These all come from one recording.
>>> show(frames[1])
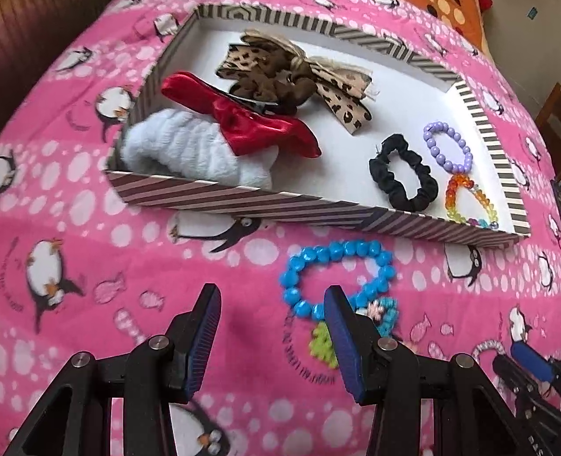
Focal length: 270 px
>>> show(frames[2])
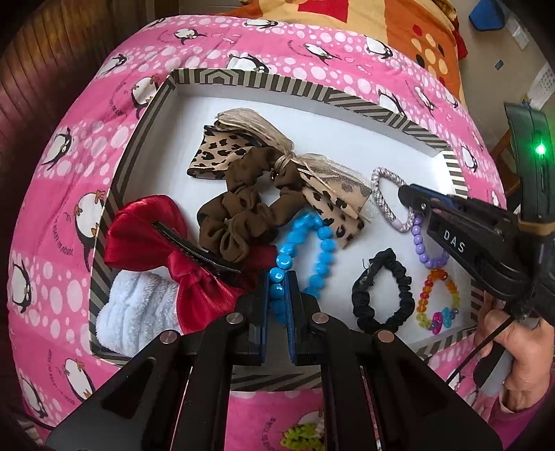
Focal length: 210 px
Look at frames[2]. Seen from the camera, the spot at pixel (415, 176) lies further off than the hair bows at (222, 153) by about two inches.
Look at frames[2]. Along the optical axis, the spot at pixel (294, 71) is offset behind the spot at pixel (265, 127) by three inches.
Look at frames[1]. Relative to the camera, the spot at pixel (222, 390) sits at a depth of five inches.
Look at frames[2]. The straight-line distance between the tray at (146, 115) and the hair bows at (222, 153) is three inches.
